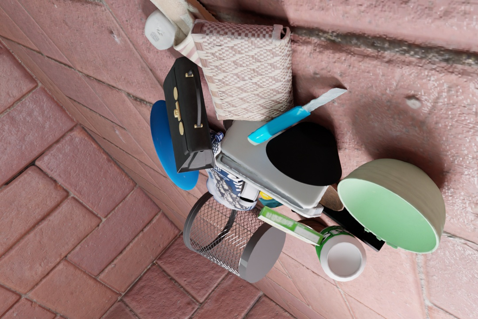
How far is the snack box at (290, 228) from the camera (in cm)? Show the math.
Edge pixels: (259, 212), (321, 241)
Actual span parallel to the image plane ≈ 14.5 cm
Span in pixels = √((321 - 259)² + (241 - 212)²) = 68 px
Focal length ≈ 410 px
Distance = focal length · actual span / span in pixels = 410 · 14.5 / 68 = 87.4 cm
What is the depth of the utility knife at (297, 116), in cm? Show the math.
Edge pixels: (250, 142), (339, 88)
Actual span parallel to the image plane ≈ 15.3 cm
Span in pixels = √((339 - 250)² + (142 - 88)²) = 104 px
Distance = focal length · actual span / span in pixels = 410 · 15.3 / 104 = 60.3 cm
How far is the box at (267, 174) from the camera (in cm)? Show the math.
Edge pixels: (225, 135), (324, 193)
Actual span parallel to the image plane ≈ 20.5 cm
Span in pixels = √((324 - 225)² + (193 - 135)²) = 115 px
Distance = focal length · actual span / span in pixels = 410 · 20.5 / 115 = 73.1 cm
